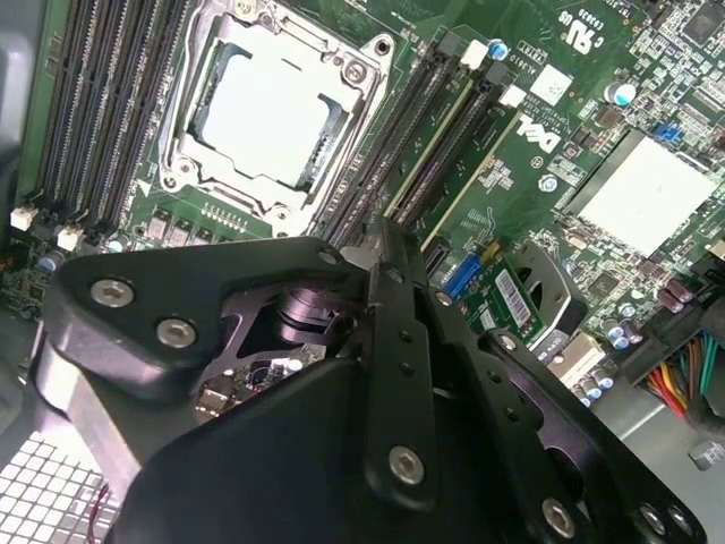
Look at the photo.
Depth estimate for the point at <463, 273>, please. No need to be exact. Spell it out. Nine inches.
Depth estimate for the point at <376, 27>, please. No need to be exact. Spell it out. Seven inches.
Depth estimate for the point at <397, 20>, please. No need to be exact. Spell it out. Seven inches.
Depth estimate for the point at <561, 141>, please. No need to be exact. Spell it out. Eight inches.
Depth estimate for the point at <289, 439>, please. No need to be exact. Spell it out. Three inches.
Depth estimate for the point at <130, 239>, please. No need to be exact. Spell it out. Nine inches.
What's the spatial distance between the point at <463, 273> and the point at <376, 27>? No need to be exact. Spell it out. Four inches.
How far do you reckon the point at <397, 20> is from the point at <289, 439>? No need to be exact. Spell it out. Six inches.
